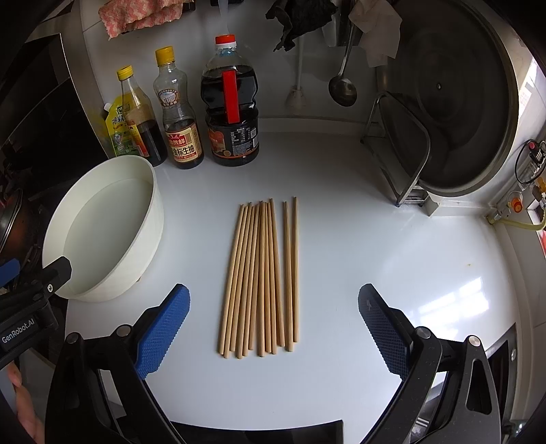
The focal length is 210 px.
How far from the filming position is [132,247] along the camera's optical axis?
224 millimetres

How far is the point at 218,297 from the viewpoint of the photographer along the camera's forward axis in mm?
276

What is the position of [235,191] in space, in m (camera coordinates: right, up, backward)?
(-0.072, 0.076, -0.378)

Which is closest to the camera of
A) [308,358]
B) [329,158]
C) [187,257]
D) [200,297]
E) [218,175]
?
[308,358]

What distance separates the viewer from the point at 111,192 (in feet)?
1.131

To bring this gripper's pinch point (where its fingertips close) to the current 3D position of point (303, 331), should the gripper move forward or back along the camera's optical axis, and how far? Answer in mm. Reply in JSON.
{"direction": "forward", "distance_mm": 126}

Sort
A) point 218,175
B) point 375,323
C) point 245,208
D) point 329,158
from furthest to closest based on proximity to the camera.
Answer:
point 329,158 > point 218,175 > point 245,208 > point 375,323

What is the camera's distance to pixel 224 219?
345 millimetres

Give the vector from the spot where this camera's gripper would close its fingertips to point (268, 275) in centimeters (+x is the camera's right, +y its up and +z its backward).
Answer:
(-0.9, -2.4, -16.4)

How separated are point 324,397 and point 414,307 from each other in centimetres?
19.6

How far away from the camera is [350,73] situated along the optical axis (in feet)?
1.126

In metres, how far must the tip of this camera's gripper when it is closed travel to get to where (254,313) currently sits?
0.155

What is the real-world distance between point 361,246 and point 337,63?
39.2 cm

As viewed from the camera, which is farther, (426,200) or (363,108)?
(363,108)

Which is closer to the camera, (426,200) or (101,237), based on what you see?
(101,237)

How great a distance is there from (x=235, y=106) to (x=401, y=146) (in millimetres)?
318

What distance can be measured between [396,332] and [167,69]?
16.43 inches

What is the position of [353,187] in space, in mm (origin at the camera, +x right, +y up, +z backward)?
(159, 90, -393)

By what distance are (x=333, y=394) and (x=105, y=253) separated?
41.4cm

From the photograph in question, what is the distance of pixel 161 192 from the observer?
0.376 metres

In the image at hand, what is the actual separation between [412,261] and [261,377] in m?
0.307

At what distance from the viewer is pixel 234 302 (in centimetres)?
27.2

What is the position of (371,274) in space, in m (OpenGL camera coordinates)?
(0.151, -0.065, -0.299)

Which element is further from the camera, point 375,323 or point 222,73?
point 222,73

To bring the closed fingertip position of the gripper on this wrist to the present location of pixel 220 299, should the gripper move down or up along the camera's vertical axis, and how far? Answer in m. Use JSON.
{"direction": "down", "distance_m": 0.056}

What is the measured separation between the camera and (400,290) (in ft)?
0.932

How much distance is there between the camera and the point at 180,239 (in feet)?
1.056
